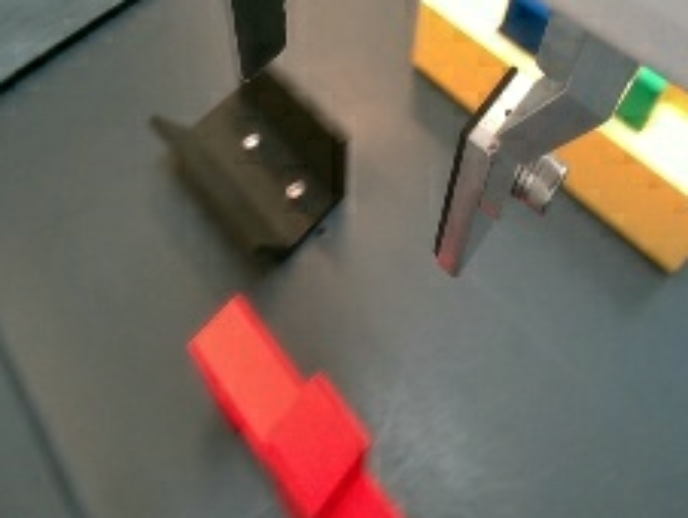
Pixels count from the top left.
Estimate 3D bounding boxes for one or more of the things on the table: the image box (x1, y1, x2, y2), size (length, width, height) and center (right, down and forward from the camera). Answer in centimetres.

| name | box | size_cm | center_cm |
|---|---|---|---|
| black metal bracket | [152, 73, 347, 259] | [11.9, 8.8, 4.3] | [-6.9, -5.9, 34.3] |

